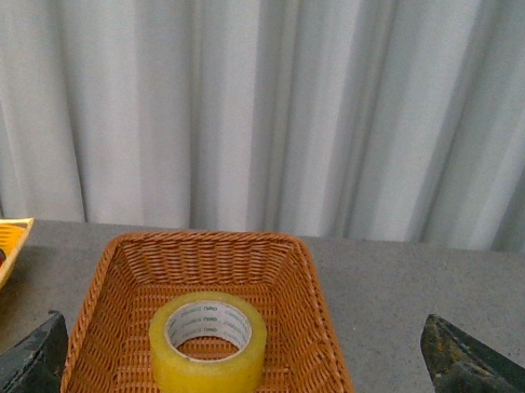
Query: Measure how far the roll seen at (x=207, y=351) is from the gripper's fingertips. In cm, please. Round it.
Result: Approximately 37 centimeters.
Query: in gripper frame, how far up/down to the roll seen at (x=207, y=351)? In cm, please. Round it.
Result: 27 centimeters down.
